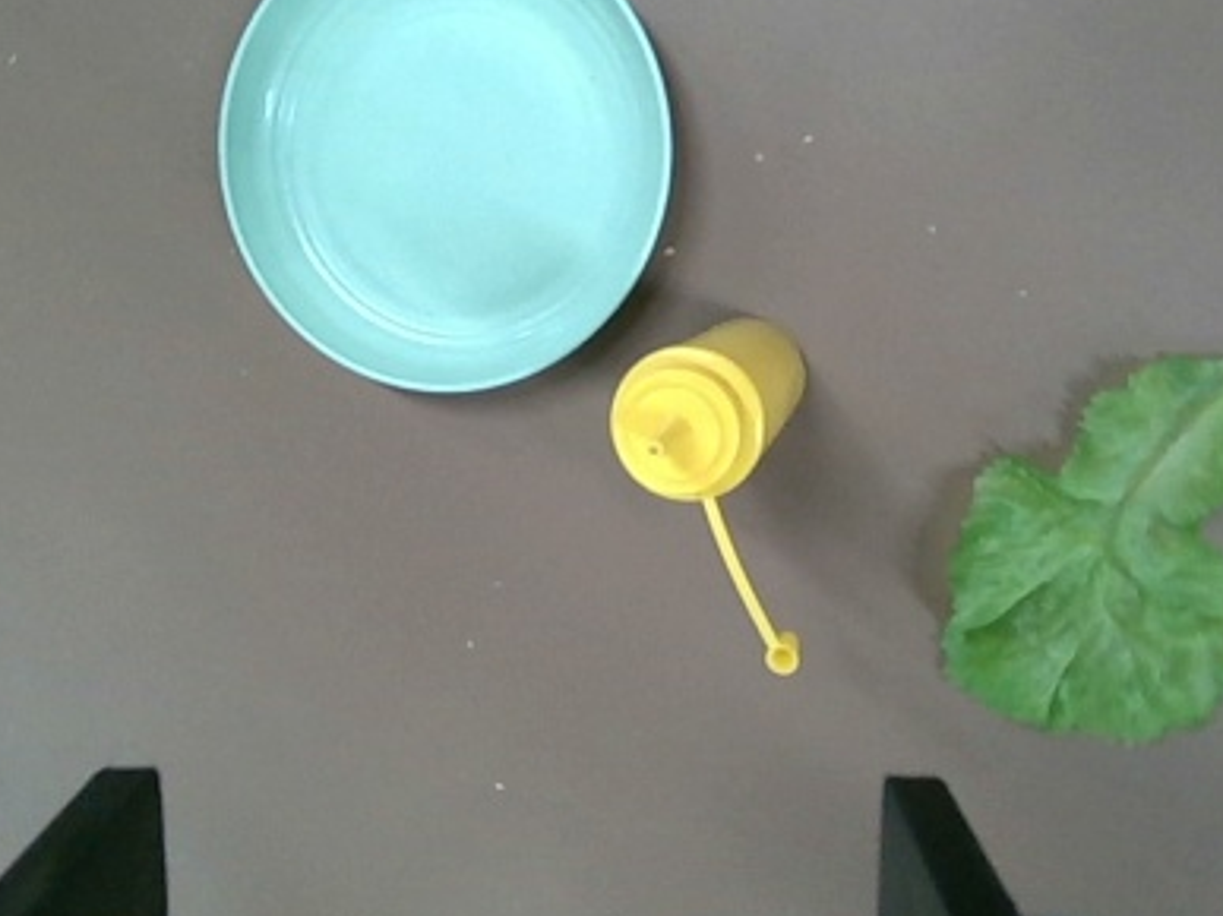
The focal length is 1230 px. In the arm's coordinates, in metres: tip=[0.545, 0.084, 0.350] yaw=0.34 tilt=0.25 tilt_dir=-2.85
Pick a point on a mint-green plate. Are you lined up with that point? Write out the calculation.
Mint-green plate: at (450, 108)
Where the gripper would land: (793, 414)
Gap right in the picture ≈ -0.143 m
Gap up in the picture ≈ 0.129 m
Picture right, in the arm's axes = (cos(yaw), sin(yaw)) = (cos(0.34), sin(0.34)) = (0.943, 0.333)
Picture up, in the arm's axes = (-sin(yaw), cos(yaw)) = (-0.333, 0.943)
Move = gap right * picture right + gap up * picture up = -0.143 * (0.943, 0.333) + 0.129 * (-0.333, 0.943) = (-0.178, 0.074) m
New position = tip + move = (0.545, 0.084) + (-0.178, 0.074) = (0.367, 0.158) m
Length of the move = sqrt((-0.178)^2 + 0.074^2) = 0.193 m
Lined up (within 0.02 m)? 0.193 >= 0.02, so no
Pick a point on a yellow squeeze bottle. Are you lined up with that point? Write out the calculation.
Yellow squeeze bottle: at (703, 409)
Where the gripper would land: (793, 414)
Gap right in the picture ≈ -0.012 m
Gap up in the picture ≈ 0.024 m
Picture right, in the arm's axes = (cos(yaw), sin(yaw)) = (cos(0.34), sin(0.34)) = (0.943, 0.333)
Picture up, in the arm's axes = (-sin(yaw), cos(yaw)) = (-0.333, 0.943)
Move = gap right * picture right + gap up * picture up = -0.012 * (0.943, 0.333) + 0.024 * (-0.333, 0.943) = (-0.019, 0.019) m
New position = tip + move = (0.545, 0.084) + (-0.019, 0.019) = (0.526, 0.103) m
Length of the move = sqrt((-0.019)^2 + 0.019^2) = 0.027 m
Lined up (within 0.02 m)? 0.027 >= 0.02, so no
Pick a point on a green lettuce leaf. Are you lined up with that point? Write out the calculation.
Green lettuce leaf: at (1101, 620)
Where the gripper would land: (793, 414)
Gap right in the picture ≈ 0.121 m
Gap up in the picture ≈ -0.078 m
Picture right, in the arm's axes = (cos(yaw), sin(yaw)) = (cos(0.34), sin(0.34)) = (0.943, 0.333)
Picture up, in the arm's axes = (-sin(yaw), cos(yaw)) = (-0.333, 0.943)
Move = gap right * picture right + gap up * picture up = 0.121 * (0.943, 0.333) + (-0.078) * (-0.333, 0.943) = (0.140, -0.033) m
New position = tip + move = (0.545, 0.084) + (0.140, -0.033) = (0.685, 0.051) m
Length of the move = sqrt(0.140^2 + (-0.033)^2) = 0.144 m
Lined up (within 0.02 m)? 0.144 >= 0.02, so no
